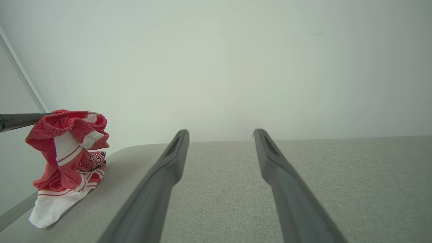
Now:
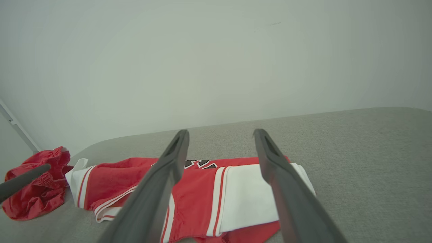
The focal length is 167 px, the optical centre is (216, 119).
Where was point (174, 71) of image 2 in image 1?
[204, 81]
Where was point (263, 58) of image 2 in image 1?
[303, 72]
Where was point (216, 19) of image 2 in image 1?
[254, 29]
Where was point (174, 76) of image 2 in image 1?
[204, 86]
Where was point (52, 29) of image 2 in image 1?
[90, 36]
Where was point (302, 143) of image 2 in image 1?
[356, 178]
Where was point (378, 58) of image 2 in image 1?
out of view
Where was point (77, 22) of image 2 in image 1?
[114, 29]
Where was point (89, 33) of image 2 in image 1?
[123, 41]
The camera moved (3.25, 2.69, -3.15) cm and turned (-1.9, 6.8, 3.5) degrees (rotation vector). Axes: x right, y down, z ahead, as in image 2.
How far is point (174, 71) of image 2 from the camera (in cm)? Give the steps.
In image 1: (204, 81)
Lens distortion: small
With the camera's turn undone = (204, 81) rotated by (1.9, -6.8, -3.5) degrees = (181, 76)
Parallax in x = 181 - 174 = 7 px, too small to triangulate
Depth ≈ 59.5 cm
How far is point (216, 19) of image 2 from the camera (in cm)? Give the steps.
In image 1: (254, 29)
Lens distortion: small
With the camera's turn undone = (254, 29) rotated by (1.9, -6.8, -3.5) degrees = (228, 22)
Parallax in x = 228 - 216 = 12 px
Pixels from centre = 228 - 216 = 12 px
Depth = (focal length · move right - pixels from centre · move ahead) / parallax = (167 · 3.25 - 12 · (-3.15)) / 12 = (542.75 - (-37.8)) / 12 = 580.55 / 12 = 48.4 cm
